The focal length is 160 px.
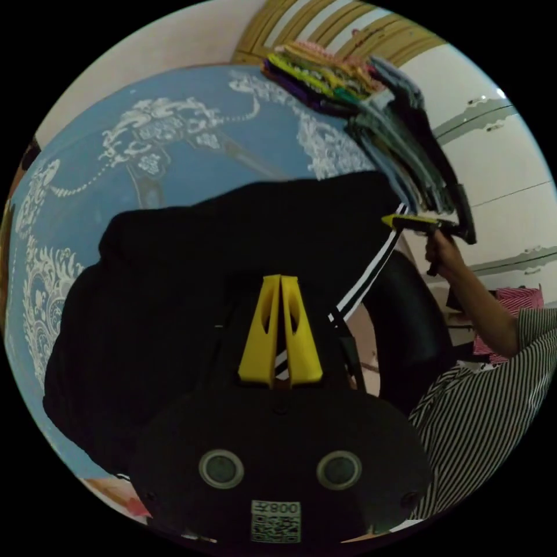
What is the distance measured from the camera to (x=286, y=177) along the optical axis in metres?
0.324

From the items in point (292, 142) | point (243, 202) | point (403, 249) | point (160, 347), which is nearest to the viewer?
point (160, 347)

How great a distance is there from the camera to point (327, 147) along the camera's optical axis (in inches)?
15.88

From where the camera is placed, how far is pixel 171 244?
205mm

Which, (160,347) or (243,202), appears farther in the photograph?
(243,202)

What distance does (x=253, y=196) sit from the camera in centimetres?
26.3

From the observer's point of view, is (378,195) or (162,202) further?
(378,195)

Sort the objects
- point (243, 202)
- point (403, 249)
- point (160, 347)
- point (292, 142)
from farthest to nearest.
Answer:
point (403, 249), point (292, 142), point (243, 202), point (160, 347)

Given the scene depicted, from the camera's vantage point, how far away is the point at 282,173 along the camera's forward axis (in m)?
0.321

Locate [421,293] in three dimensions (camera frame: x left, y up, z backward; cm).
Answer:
(-38.9, -2.3, -35.2)

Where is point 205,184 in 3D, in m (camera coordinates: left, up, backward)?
(0.143, 0.191, -0.254)

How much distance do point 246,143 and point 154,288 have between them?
14.72 inches

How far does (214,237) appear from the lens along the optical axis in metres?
0.232

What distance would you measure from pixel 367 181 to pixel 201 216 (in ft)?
1.491

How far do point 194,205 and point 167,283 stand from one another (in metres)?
0.135

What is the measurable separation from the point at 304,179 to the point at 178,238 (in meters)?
0.295

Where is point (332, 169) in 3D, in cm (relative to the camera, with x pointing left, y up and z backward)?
(-14.9, 33.7, -39.0)

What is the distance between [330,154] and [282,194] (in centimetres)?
30.7

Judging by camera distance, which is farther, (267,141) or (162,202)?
(267,141)

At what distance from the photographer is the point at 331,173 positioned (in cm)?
38.4

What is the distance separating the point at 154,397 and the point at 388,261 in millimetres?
596

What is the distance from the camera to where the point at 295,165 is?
34.0 cm

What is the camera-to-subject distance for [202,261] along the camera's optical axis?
8.70 inches
